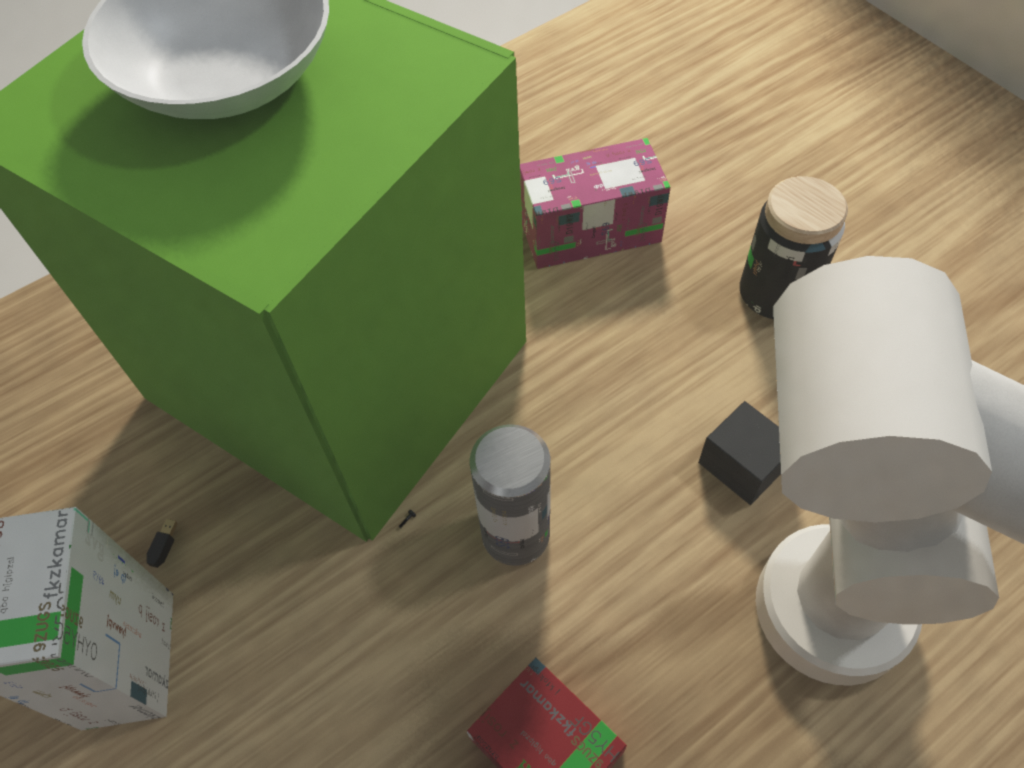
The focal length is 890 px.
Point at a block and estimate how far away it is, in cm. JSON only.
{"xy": [744, 452], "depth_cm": 67.3}
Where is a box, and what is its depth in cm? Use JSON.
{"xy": [593, 202], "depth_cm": 77.1}
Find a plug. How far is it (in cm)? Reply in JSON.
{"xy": [161, 544], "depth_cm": 68.4}
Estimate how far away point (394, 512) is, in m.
0.705
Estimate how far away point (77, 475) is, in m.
0.732
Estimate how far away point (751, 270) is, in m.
0.761
